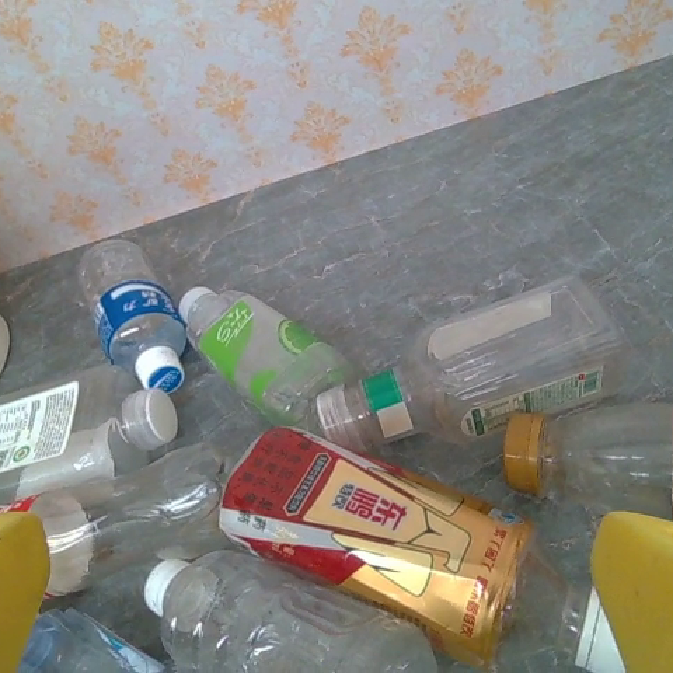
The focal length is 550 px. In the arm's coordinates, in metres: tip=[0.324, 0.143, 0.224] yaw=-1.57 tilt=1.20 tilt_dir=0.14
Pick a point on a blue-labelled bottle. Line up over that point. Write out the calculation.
Blue-labelled bottle: at (133, 320)
Where the gripper would land: below the image
Error right in the image ≈ -0.196 m
Error up in the image ≈ 0.235 m
Image right, in the arm's axes = (cos(yaw), sin(yaw)) = (cos(-1.57), sin(-1.57)) = (0.001, -1.000)
Image up, in the arm's axes = (-sin(yaw), cos(yaw)) = (1.000, 0.001)
Move = error right × image right + error up × image up = -0.196 × (0.001, -1.000) + 0.235 × (1.000, 0.001) = (0.235, 0.196) m
New position = tip + move = (0.324, 0.143) + (0.235, 0.196) = (0.559, 0.339) m
Length of the move = √(0.235² + 0.196²) = 0.306 m
Lined up before moving (within 0.02 m)? 0.306 ≥ 0.02, so no
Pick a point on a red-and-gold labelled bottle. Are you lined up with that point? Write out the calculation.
Red-and-gold labelled bottle: at (369, 540)
Where the gripper would land: below the image
Error right in the image ≈ -0.030 m
Error up in the image ≈ 0.053 m
Image right, in the arm's axes = (cos(yaw), sin(yaw)) = (cos(-1.57), sin(-1.57)) = (0.001, -1.000)
Image up, in the arm's axes = (-sin(yaw), cos(yaw)) = (1.000, 0.001)
Move = error right × image right + error up × image up = -0.030 × (0.001, -1.000) + 0.053 × (1.000, 0.001) = (0.053, 0.030) m
New position = tip + move = (0.324, 0.143) + (0.053, 0.030) = (0.377, 0.173) m
Length of the move = √(0.053² + 0.030²) = 0.061 m
Lined up (within 0.02 m)? 0.061 ≥ 0.02, so no
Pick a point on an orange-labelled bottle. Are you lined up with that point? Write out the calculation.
Orange-labelled bottle: at (670, 456)
Where the gripper would land: below the image
Error right in the image ≈ 0.099 m
Error up in the image ≈ 0.076 m
Image right, in the arm's axes = (cos(yaw), sin(yaw)) = (cos(-1.57), sin(-1.57)) = (0.001, -1.000)
Image up, in the arm's axes = (-sin(yaw), cos(yaw)) = (1.000, 0.001)
Move = error right × image right + error up × image up = 0.099 × (0.001, -1.000) + 0.076 × (1.000, 0.001) = (0.076, -0.099) m
New position = tip + move = (0.324, 0.143) + (0.076, -0.099) = (0.400, 0.044) m
Length of the move = √(0.076² + (-0.099)²) = 0.125 m
Lined up (within 0.02 m)? 0.125 ≥ 0.02, so no
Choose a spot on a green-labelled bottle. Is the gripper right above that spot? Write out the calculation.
Green-labelled bottle: at (257, 351)
Where the gripper would land: below the image
Error right in the image ≈ -0.094 m
Error up in the image ≈ 0.180 m
Image right, in the arm's axes = (cos(yaw), sin(yaw)) = (cos(-1.57), sin(-1.57)) = (0.001, -1.000)
Image up, in the arm's axes = (-sin(yaw), cos(yaw)) = (1.000, 0.001)
Move = error right × image right + error up × image up = -0.094 × (0.001, -1.000) + 0.180 × (1.000, 0.001) = (0.180, 0.094) m
New position = tip + move = (0.324, 0.143) + (0.180, 0.094) = (0.504, 0.237) m
Length of the move = √(0.180² + 0.094²) = 0.203 m
Lined up (within 0.02 m)? 0.203 ≥ 0.02, so no
